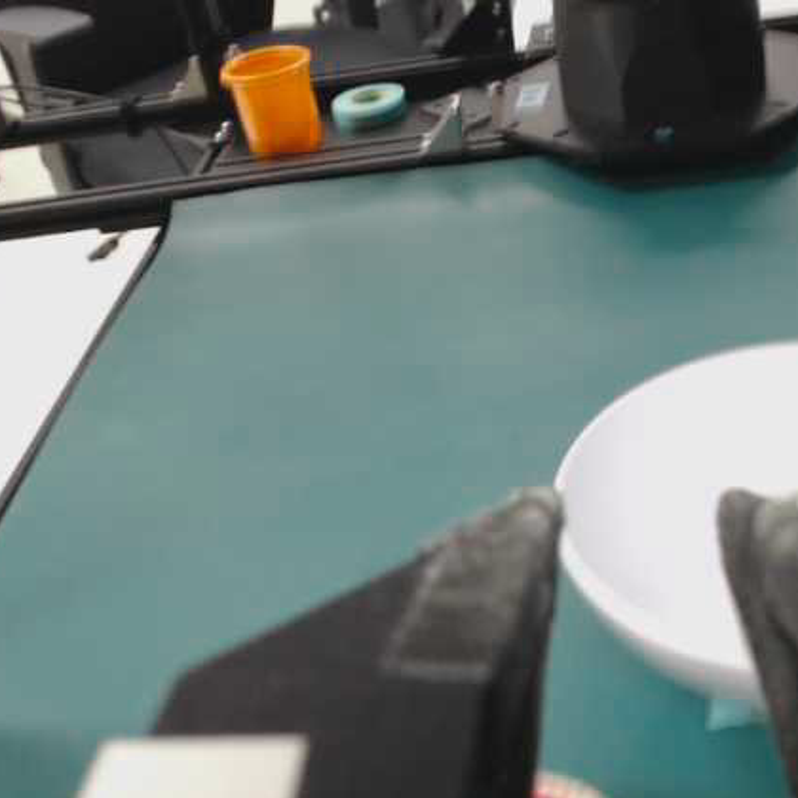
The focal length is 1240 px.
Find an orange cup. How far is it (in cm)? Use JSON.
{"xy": [268, 80], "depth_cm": 75.9}
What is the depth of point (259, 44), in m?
1.792
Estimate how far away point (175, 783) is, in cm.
7.3
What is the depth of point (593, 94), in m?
0.698
